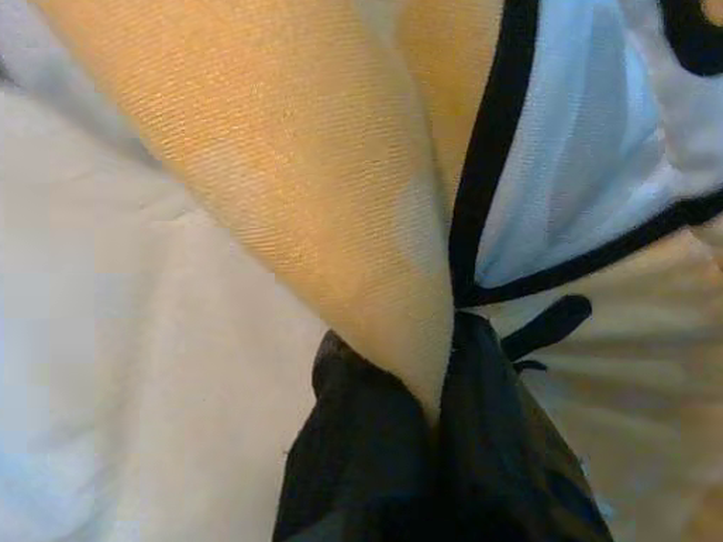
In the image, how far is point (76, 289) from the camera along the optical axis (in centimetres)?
14.3

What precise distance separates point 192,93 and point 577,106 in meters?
0.052

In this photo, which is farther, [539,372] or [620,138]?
[539,372]

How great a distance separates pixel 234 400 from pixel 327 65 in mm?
107

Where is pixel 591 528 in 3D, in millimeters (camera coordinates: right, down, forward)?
(25, 28, 60)

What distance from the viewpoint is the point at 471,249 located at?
80 millimetres

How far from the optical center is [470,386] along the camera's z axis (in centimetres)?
6.3

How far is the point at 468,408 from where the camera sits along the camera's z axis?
61mm

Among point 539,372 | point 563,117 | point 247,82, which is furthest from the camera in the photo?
point 539,372

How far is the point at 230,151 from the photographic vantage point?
57 mm

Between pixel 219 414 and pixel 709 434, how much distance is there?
4.63 inches

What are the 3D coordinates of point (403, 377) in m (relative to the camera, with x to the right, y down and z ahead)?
(0.005, 0.012, 0.064)

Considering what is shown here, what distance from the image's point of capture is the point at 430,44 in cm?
6.8

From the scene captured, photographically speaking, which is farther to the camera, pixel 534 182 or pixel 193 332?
pixel 193 332

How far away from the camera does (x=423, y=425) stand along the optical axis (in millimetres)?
62

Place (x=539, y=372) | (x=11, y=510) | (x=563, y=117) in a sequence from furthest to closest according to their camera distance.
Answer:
1. (x=11, y=510)
2. (x=539, y=372)
3. (x=563, y=117)

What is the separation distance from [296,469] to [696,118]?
7.9 cm

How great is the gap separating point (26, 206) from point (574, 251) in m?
0.130

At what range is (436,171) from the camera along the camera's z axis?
7.2 centimetres

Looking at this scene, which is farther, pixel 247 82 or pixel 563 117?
pixel 563 117

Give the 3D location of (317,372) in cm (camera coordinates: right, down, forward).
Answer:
(-0.6, 1.3, 7.2)

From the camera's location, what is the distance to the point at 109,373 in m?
0.141
